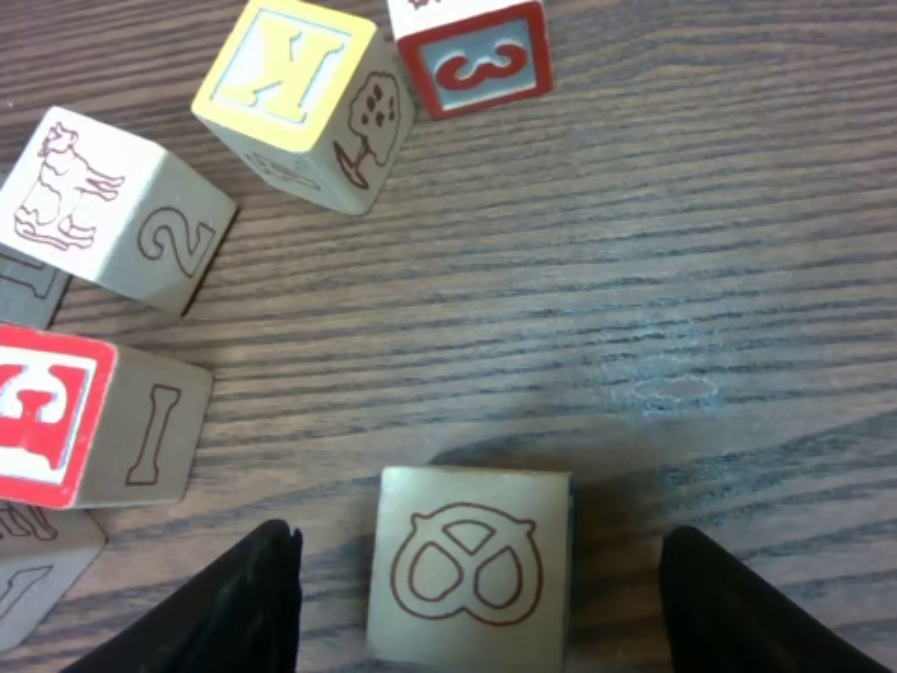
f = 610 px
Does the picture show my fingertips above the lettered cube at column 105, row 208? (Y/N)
N
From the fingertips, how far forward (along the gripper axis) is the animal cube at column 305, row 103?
~5.1 cm
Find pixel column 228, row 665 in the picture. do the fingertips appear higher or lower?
higher
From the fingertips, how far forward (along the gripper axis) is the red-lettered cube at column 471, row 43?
~6.4 cm
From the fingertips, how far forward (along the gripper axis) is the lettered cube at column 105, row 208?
~4.4 cm
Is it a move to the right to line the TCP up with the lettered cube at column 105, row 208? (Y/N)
N
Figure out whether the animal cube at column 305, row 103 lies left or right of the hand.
left
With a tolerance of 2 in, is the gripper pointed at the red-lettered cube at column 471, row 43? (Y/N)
N
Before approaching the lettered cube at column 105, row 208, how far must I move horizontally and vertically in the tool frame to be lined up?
left 7.6 cm, then up 4.5 cm
